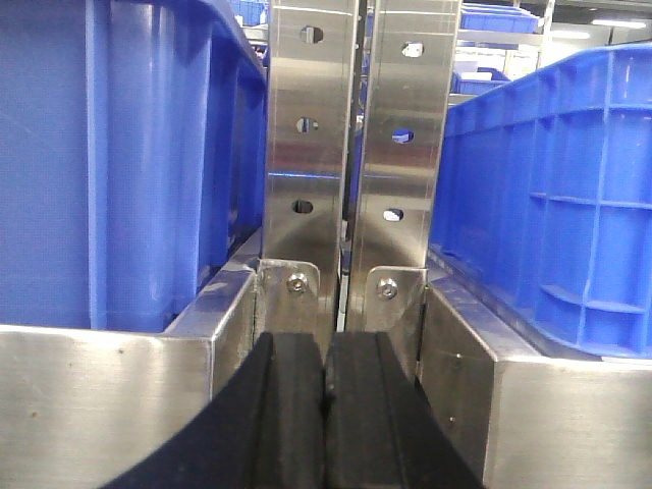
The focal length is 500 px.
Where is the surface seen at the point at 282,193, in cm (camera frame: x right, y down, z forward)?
(-2.0, -1.8, 30.6)

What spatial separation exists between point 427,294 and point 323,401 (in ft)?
0.86

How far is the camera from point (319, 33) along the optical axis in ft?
0.95

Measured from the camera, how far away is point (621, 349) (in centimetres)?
25.2

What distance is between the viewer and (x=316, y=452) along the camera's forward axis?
8.0cm

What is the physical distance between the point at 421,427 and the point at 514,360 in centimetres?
19.0

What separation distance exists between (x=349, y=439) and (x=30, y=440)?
190 mm

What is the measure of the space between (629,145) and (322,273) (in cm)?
18.2

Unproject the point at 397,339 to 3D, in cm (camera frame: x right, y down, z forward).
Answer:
(5.8, 8.2, 35.4)

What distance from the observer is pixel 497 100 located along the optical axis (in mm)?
316

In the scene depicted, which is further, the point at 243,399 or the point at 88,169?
the point at 88,169

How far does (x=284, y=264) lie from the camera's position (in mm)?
331

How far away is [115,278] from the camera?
227mm

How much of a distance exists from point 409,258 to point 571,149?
11.2cm

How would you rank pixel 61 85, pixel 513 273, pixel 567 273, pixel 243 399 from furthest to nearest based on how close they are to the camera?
1. pixel 513 273
2. pixel 567 273
3. pixel 61 85
4. pixel 243 399

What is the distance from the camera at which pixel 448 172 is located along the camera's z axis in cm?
46.1

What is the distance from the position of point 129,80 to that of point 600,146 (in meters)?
0.22

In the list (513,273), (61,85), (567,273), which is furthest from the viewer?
(513,273)

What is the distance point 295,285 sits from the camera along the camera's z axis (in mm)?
335

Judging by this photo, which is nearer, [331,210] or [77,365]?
[77,365]

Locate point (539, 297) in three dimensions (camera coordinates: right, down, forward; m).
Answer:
(0.123, 0.042, 0.280)

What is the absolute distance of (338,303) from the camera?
1.129 ft
